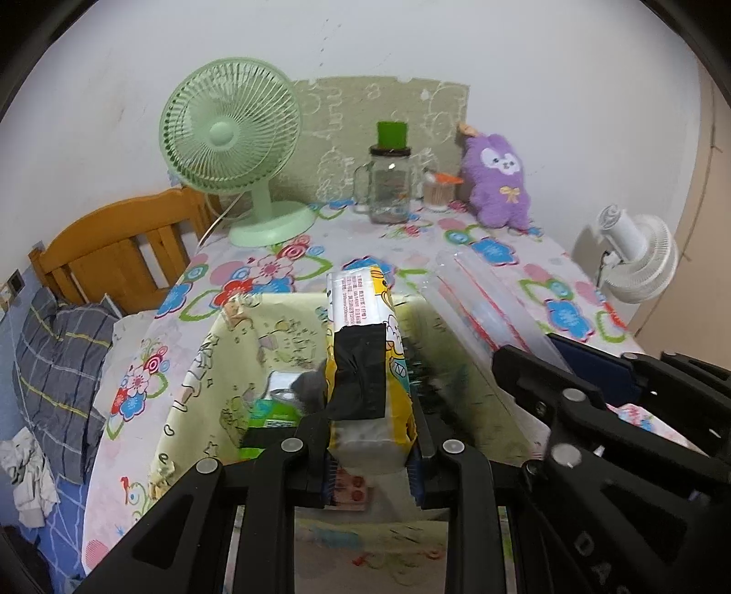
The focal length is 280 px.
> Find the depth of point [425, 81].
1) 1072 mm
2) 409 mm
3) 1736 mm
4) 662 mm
2
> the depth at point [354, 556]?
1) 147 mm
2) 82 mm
1
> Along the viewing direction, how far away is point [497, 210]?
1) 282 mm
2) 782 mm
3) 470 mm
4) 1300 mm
3
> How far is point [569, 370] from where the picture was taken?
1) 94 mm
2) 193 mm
1
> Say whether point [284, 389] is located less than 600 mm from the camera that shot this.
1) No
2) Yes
2
